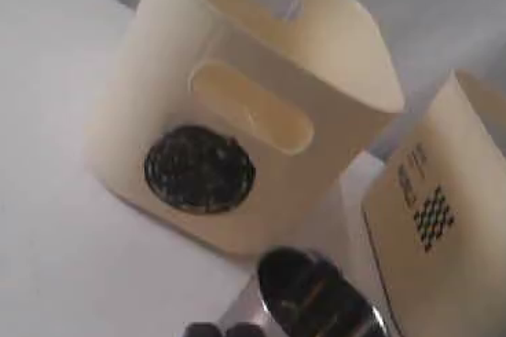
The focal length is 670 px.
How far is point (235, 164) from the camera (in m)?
0.420
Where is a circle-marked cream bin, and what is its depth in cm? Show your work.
Pixel: (235, 147)
Edge pixels: (131, 26), (346, 164)
Size in the image = sqrt((346 - 131)**2 + (164 - 26)**2) = 255 px
Physical size ~ 15.7 cm
Depth = focal length * physical size / size in the image = 670 * 15.7 / 255 = 41.3 cm
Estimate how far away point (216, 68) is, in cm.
58.9
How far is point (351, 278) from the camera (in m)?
0.534
